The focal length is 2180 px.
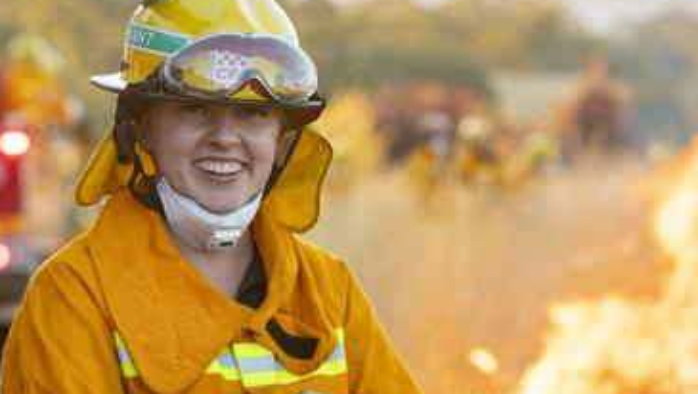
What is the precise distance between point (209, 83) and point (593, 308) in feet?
17.2

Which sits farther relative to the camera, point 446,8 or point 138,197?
point 446,8

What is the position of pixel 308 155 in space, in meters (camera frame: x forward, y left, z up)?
(3.68, 0.07, 0.07)

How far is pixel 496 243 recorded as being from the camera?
11.4 m

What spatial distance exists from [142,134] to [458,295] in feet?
22.0

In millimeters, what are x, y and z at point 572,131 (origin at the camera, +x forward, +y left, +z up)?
(34389, -3541, 1045)

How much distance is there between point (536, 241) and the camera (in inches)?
475

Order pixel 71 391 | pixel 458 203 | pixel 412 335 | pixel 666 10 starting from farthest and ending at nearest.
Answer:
pixel 666 10 > pixel 458 203 > pixel 412 335 > pixel 71 391

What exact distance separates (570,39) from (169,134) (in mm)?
60066

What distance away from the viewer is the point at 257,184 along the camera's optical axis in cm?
346

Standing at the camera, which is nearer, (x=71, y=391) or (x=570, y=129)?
(x=71, y=391)

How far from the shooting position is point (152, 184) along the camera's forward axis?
3464mm

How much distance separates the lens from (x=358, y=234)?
14673mm

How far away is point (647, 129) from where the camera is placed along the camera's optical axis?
125 ft

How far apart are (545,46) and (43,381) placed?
5845 centimetres

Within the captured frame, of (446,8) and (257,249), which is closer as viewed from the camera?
(257,249)

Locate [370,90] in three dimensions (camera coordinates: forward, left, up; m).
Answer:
(37.14, -0.36, 1.81)

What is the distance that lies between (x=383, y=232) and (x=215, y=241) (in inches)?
438

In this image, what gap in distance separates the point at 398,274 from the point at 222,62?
28.7 feet

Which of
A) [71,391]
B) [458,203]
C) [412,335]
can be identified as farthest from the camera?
[458,203]

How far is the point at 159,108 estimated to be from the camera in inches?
136

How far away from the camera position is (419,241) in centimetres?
1329

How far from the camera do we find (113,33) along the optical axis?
12.7 m
